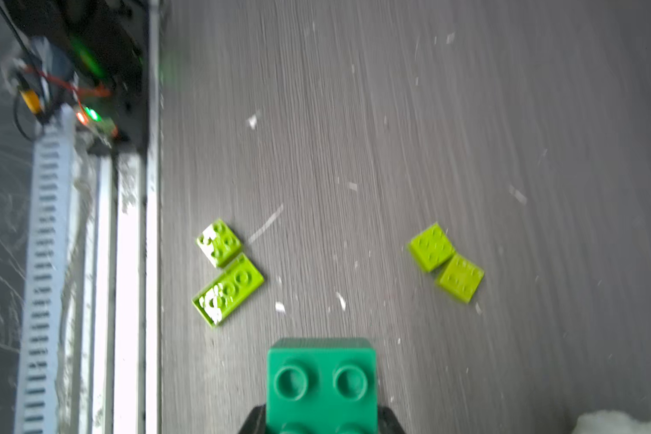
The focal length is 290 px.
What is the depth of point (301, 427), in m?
0.078
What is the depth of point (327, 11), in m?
0.346
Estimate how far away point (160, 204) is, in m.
0.306
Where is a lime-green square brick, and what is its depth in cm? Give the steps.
Position in the image: (461, 276)
Edges: (444, 267), (476, 288)
Span in the image = √((476 − 444)² + (288 − 267)²) = 38 px
Real span ≈ 3.4 cm
Distance from the camera = focal length × real span ÷ span in the image = 290 × 3.4 ÷ 38 = 25.9 cm
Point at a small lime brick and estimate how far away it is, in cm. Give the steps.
Position in the image: (217, 240)
Edges: (205, 228), (232, 258)
Span in the image = √((232 − 205)² + (258 − 228)²) = 40 px
Real span ≈ 3.9 cm
Distance from the camera = focal length × real span ÷ span in the image = 290 × 3.9 ÷ 40 = 28.3 cm
